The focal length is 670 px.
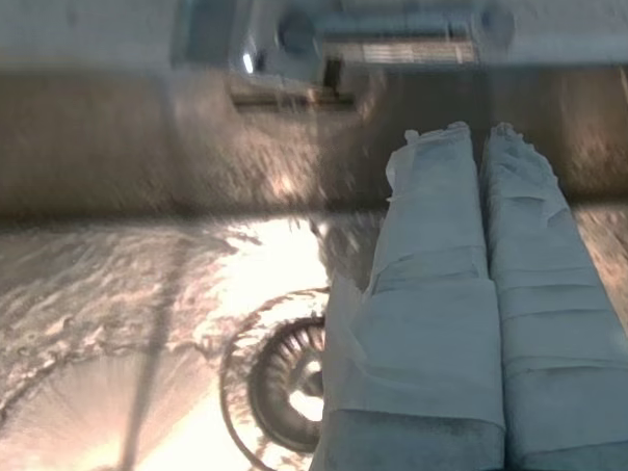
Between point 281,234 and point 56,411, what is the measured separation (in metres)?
0.17

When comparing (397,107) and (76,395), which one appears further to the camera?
(76,395)

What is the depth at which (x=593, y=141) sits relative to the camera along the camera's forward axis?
0.33 meters

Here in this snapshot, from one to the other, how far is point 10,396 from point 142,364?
0.08 metres

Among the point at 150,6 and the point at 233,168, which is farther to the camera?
the point at 233,168

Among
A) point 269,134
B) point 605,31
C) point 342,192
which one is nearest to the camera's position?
point 605,31

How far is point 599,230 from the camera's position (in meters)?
0.45

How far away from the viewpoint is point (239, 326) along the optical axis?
1.485 ft

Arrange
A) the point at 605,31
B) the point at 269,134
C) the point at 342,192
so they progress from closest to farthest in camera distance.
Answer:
the point at 605,31 < the point at 269,134 < the point at 342,192

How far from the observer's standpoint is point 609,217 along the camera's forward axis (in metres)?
0.45

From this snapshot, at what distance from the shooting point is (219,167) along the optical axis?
0.36 m

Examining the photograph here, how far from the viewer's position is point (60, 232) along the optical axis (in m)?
0.46

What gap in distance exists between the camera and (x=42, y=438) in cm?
44.5

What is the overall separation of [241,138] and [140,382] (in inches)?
7.99

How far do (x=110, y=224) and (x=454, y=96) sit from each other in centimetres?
26.9

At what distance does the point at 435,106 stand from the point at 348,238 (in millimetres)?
184

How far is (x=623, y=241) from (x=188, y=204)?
29.5 cm

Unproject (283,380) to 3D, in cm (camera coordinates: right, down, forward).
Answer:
(-1.9, 9.2, 44.6)

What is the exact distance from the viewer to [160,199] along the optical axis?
0.42 m

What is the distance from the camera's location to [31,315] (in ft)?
1.50

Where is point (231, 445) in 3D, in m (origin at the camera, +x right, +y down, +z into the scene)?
(-0.050, 0.131, 0.441)

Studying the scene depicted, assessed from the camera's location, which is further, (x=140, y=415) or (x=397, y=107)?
(x=140, y=415)

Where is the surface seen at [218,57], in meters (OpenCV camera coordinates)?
(-0.024, -0.046, 0.173)
